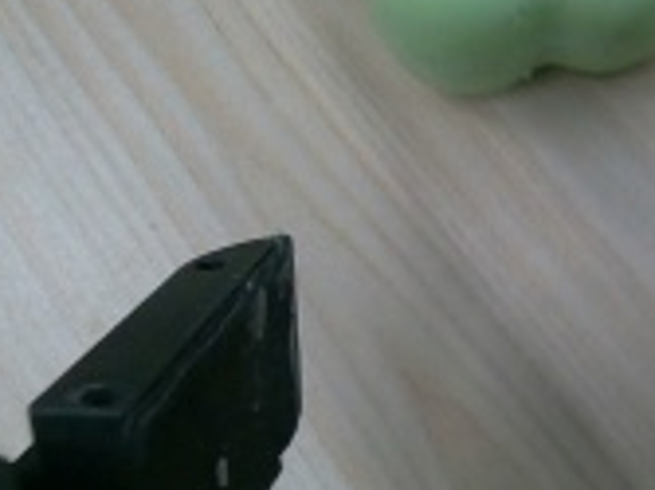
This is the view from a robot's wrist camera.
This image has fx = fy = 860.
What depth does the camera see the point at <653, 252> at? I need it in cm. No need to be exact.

13cm

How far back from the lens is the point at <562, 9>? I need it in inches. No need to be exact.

5in

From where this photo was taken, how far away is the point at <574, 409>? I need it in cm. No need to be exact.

13cm

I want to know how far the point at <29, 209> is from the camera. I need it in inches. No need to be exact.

6in

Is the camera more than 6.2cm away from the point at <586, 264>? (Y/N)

Y

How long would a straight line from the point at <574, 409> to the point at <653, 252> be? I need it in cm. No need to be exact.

3cm

